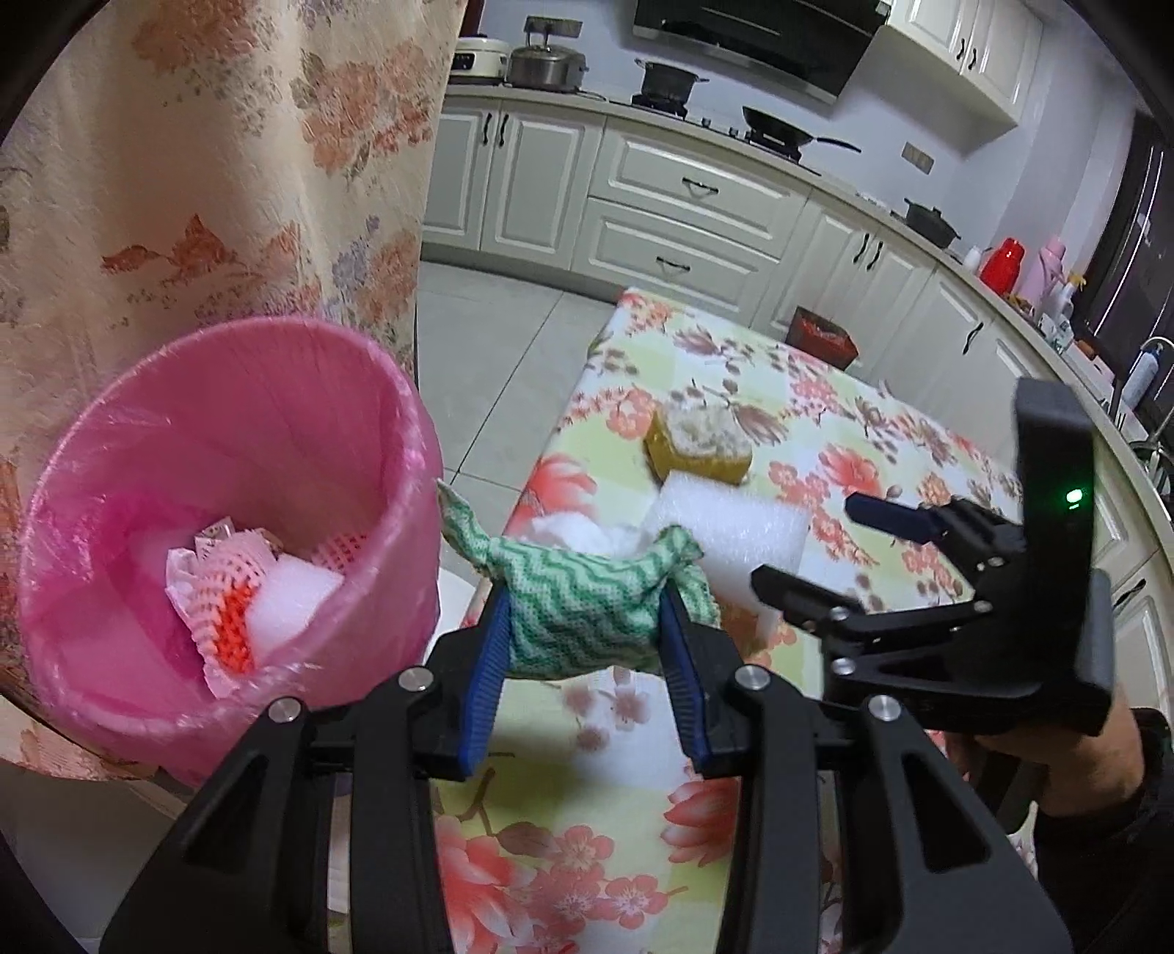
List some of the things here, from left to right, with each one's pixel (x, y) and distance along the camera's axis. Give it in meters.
1. white foam block: [287, 597], 0.185 m
2. crumpled white tissue: [574, 531], 0.203 m
3. yellow sponge: [709, 442], 0.285 m
4. white foam block: [738, 531], 0.217 m
5. black frying pan: [792, 137], 1.199 m

